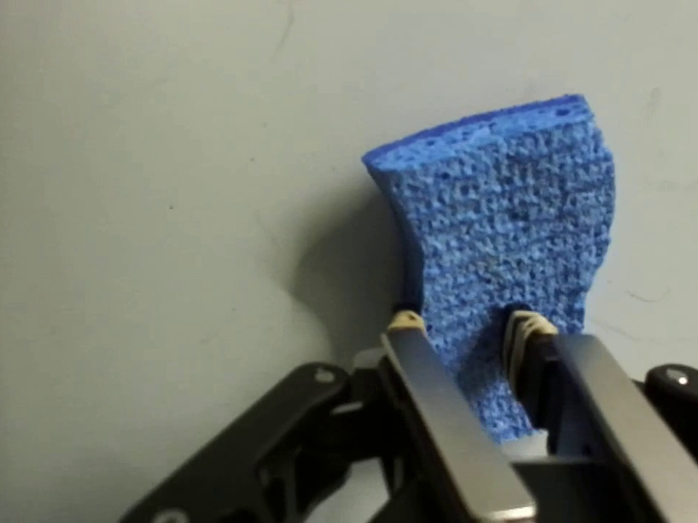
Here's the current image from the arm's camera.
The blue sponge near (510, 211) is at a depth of 142 millimetres.
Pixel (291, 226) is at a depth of 172 millimetres.
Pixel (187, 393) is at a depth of 197 millimetres.
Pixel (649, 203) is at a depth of 173 millimetres.
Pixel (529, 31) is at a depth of 151 millimetres.
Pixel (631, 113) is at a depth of 161 millimetres.
